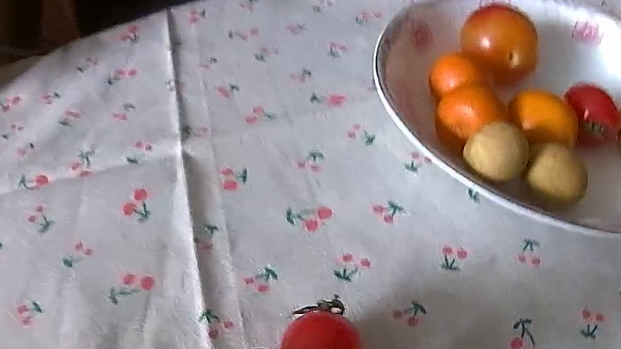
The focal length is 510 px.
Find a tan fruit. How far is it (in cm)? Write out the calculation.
Pixel: (496, 153)
Opposite edges: (481, 129), (515, 175)
Size in pixels = √((515 - 481)² + (175 - 129)²) = 57 px
True size ≈ 2.1 cm
Distance = focal length · true size / size in pixels = 510 · 2.1 / 57 = 18.8 cm
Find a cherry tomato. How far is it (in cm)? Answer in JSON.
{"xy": [599, 116], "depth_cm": 20.3}
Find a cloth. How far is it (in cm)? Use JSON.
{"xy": [199, 171], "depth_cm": 21.9}
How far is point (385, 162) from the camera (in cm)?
22.3
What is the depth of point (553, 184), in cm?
18.0
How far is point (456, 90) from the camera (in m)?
0.197
